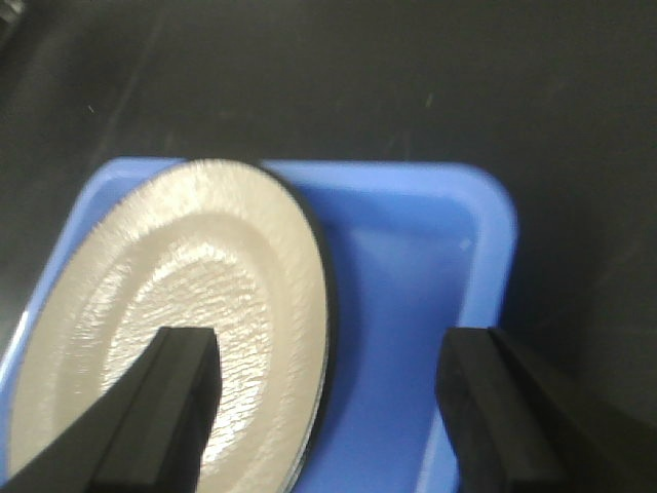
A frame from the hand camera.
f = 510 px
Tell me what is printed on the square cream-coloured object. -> The cream-coloured object is round, not square, with no visible print.
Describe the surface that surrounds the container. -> The container is on a dark, nearly black surface.
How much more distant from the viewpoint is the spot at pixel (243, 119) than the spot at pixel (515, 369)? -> 28 cm
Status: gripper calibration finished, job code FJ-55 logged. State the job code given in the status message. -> The job code is FJ-55.
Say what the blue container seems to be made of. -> The blue container seems to be made of plastic.
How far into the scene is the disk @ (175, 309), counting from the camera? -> 30 cm
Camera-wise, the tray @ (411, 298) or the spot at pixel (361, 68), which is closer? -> The tray @ (411, 298)
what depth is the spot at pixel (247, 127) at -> 37 cm
